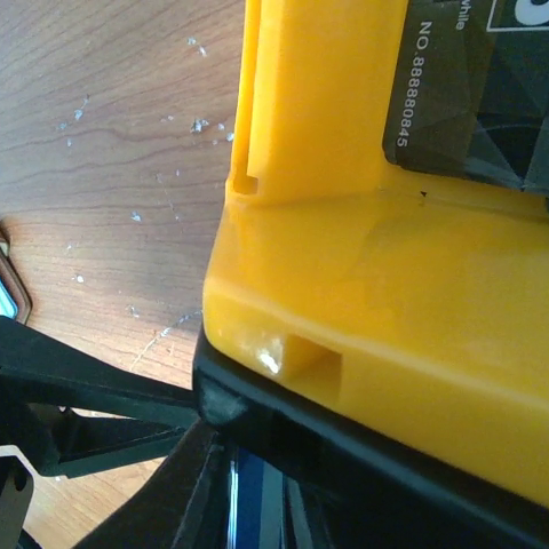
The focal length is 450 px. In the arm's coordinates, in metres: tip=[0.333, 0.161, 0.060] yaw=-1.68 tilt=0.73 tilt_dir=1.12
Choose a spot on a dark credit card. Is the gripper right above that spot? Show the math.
Dark credit card: pixel (507, 100)
Where the gripper would land: (374, 347)
Error right in the picture ≈ 0.031 m
Error up in the picture ≈ 0.066 m
Picture right, in the arm's axes = (cos(yaw), sin(yaw)) = (cos(-1.68), sin(-1.68)) = (-0.109, -0.994)
Picture up, in the arm's axes = (-sin(yaw), cos(yaw)) = (0.994, -0.109)
Move = error right × picture right + error up × picture up = 0.031 × (-0.109, -0.994) + 0.066 × (0.994, -0.109) = (0.062, -0.038) m
Target = tip + move = (0.333, 0.161) + (0.062, -0.038) = (0.395, 0.123) m
Distance to move = √(0.062² + (-0.038)²) = 0.073 m
Lined up (within 0.02 m)? 0.073 ≥ 0.02, so no
